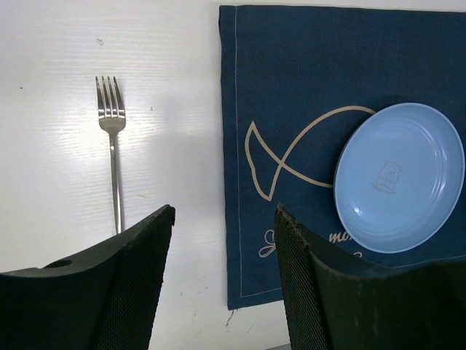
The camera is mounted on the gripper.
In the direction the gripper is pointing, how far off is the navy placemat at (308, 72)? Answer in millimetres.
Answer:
Around 231 mm forward.
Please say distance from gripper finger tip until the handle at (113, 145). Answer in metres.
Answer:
I'd put it at 0.206 m.
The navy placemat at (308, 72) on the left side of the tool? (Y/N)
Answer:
N
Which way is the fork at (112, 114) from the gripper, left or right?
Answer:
The fork at (112, 114)? left.
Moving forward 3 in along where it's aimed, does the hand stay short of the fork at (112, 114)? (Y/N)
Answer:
Y
